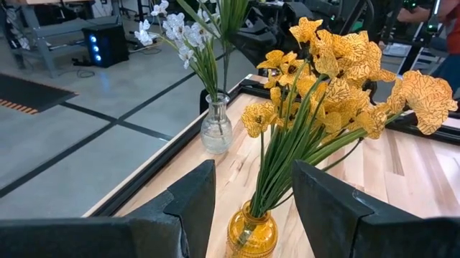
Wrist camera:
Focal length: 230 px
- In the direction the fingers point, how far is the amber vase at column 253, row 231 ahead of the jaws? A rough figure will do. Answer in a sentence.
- The forward offset of the amber vase at column 253, row 231 from the gripper's fingertips along the tool axis is 12 cm.
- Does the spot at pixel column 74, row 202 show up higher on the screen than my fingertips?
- No.
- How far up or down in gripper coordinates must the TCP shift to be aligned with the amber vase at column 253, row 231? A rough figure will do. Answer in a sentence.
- The TCP, moving up or down in the gripper's own frame to center on the amber vase at column 253, row 231, needs to go 15 cm down.
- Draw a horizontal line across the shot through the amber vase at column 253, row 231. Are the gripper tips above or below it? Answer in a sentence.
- In the shot, the gripper tips are above the amber vase at column 253, row 231.
